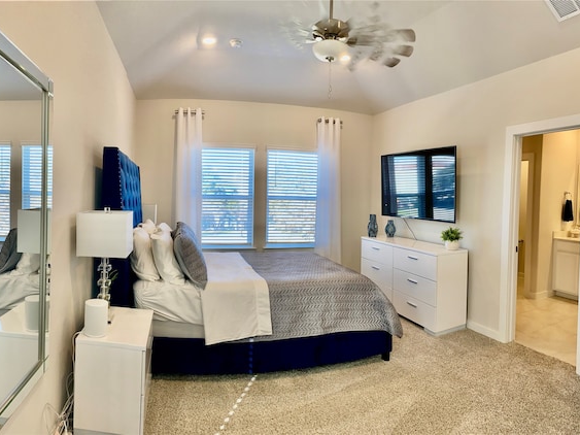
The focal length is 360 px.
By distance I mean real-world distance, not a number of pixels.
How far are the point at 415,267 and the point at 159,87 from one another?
3.66m

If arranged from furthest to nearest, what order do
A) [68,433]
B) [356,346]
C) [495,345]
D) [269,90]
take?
1. [269,90]
2. [495,345]
3. [356,346]
4. [68,433]

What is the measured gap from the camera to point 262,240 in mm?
5050

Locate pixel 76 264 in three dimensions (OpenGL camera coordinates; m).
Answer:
(-1.24, -0.27, -2.08)

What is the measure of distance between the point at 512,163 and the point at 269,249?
3.08 metres

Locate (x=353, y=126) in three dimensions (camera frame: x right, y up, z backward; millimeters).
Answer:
(943, 1349, -5341)

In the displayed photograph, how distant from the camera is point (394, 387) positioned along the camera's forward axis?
2563mm

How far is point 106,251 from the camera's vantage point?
1905 millimetres

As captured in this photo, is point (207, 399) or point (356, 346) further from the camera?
point (356, 346)

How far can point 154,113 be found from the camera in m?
4.64

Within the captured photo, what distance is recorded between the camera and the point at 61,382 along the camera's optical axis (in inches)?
74.6

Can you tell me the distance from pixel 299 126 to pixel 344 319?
10.2ft

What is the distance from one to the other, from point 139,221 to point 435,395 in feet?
10.0

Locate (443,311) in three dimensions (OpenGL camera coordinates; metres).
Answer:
(1.53, -0.94, -3.62)

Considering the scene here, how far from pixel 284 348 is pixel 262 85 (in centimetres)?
327

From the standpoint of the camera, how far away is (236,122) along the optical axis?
16.0ft

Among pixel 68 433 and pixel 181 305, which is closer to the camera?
pixel 68 433

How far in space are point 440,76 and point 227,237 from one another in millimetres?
3221

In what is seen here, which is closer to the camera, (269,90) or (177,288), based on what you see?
(177,288)

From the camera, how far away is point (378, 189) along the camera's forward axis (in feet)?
17.6

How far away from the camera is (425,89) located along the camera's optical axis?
4217mm

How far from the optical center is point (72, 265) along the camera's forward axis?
201 cm

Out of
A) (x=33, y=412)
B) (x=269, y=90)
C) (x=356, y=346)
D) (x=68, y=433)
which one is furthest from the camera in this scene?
(x=269, y=90)
